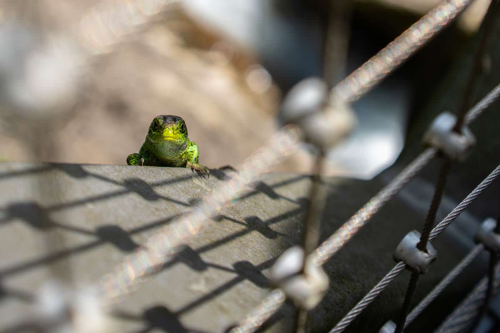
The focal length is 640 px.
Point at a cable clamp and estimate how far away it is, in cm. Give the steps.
Pixel: (317, 113)
Edge pixels: (289, 91), (345, 135)
Apparent size = sqrt((345 - 289)**2 + (135 - 91)**2) = 71 px
Actual size ~ 1.6 cm
Depth = focal length * actual size / apparent size = 640 * 1.6 / 71 = 14.4 cm
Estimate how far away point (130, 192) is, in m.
0.189
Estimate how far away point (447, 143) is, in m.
0.174
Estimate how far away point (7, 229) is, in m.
0.165
